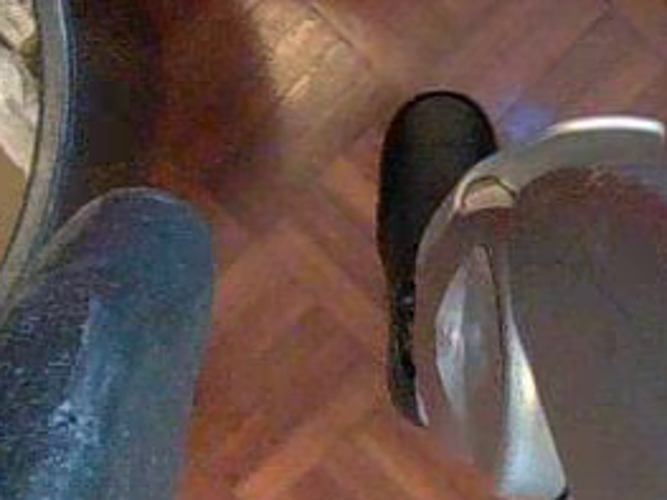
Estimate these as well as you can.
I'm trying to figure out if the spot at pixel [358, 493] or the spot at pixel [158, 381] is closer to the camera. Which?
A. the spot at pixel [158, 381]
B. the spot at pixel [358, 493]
A.

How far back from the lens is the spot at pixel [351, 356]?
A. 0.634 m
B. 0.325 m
A.

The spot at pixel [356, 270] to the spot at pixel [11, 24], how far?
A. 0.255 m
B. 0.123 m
A.

